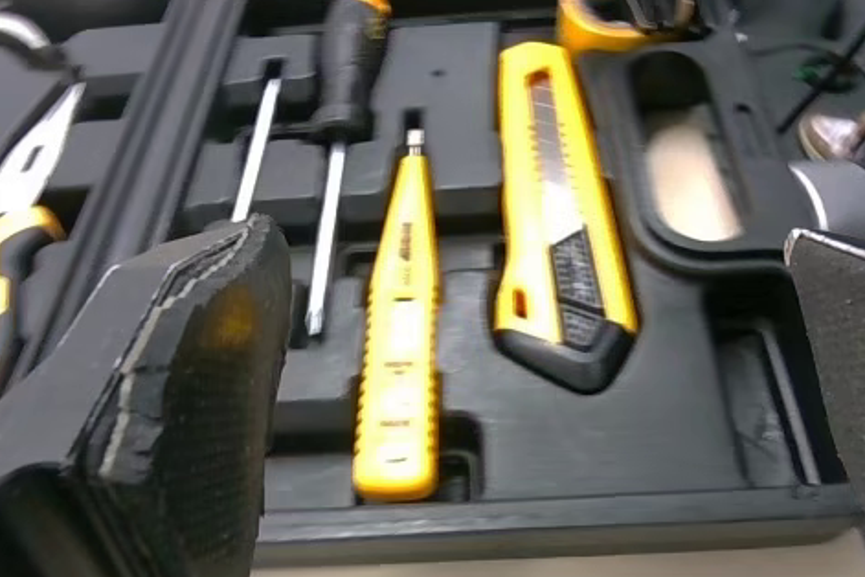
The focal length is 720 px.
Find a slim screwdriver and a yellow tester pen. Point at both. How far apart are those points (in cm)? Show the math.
Slim screwdriver: pixel (357, 15), depth ≈ 25.9 cm
Yellow tester pen: pixel (393, 469), depth ≈ 16.3 cm
Gap across the image ≈ 14.3 cm
Depth gap = 25.9 - 16.3 = 9.6 cm
Distance = √(gap across the image² + depth gap²) = √(14.3² + 9.6²) = 17.2 cm
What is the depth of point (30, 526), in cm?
5.4
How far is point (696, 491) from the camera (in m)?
0.15
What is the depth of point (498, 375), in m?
0.18
